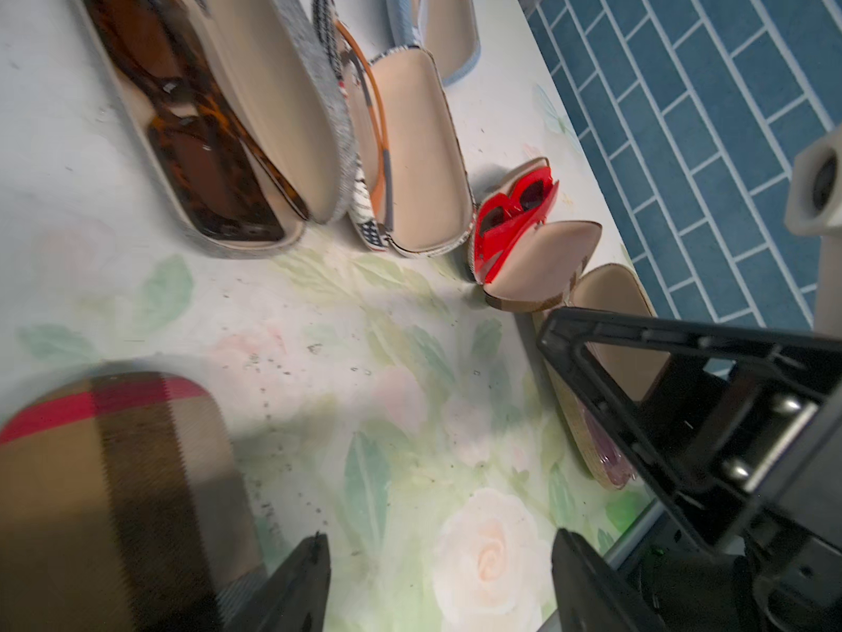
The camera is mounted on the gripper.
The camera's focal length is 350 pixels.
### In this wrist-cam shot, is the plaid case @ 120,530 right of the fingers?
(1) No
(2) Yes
1

